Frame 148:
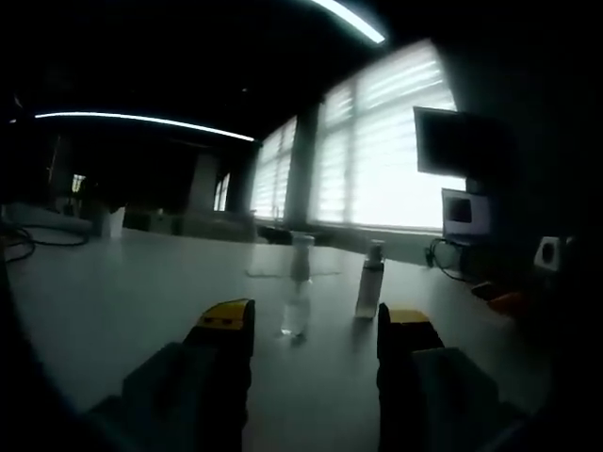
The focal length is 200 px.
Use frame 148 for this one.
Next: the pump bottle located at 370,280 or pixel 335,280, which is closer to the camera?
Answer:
pump bottle located at 370,280
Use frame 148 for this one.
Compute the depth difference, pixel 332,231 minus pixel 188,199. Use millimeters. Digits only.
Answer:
-1994
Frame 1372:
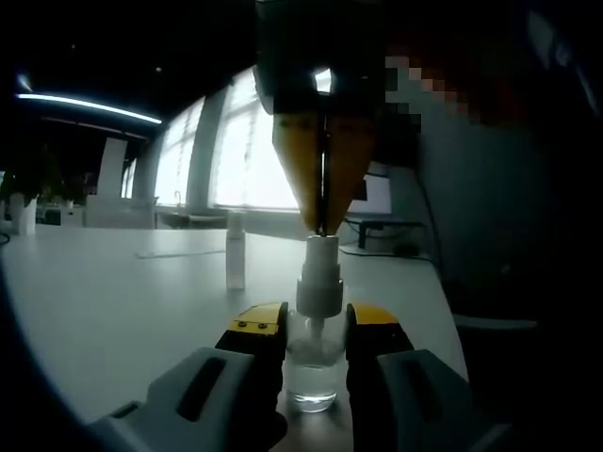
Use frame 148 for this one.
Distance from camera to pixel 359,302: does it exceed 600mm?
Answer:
No.
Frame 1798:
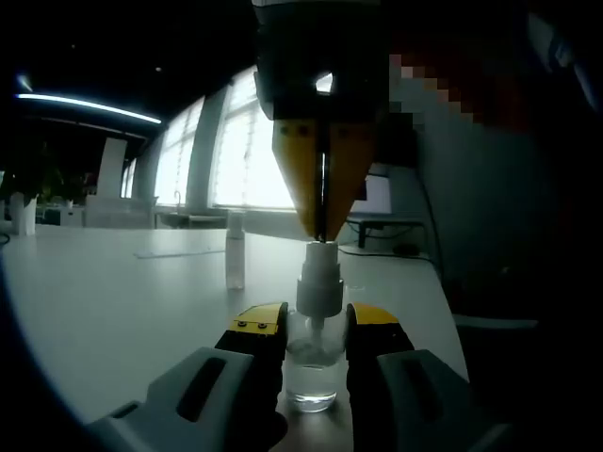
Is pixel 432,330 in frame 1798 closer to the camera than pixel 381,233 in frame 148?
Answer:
Yes.
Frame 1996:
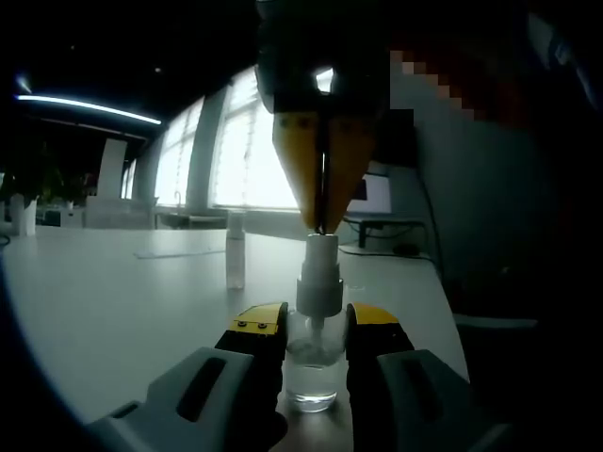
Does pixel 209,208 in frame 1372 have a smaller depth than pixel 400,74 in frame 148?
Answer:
No.
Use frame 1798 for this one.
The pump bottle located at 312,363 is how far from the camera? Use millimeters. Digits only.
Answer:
79
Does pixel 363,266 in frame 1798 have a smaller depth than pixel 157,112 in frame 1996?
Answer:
Yes.
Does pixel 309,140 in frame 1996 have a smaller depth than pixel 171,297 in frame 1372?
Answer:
Yes.
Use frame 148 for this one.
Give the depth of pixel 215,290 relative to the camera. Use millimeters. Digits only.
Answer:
324
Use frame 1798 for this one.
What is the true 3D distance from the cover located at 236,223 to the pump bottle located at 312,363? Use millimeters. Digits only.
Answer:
239
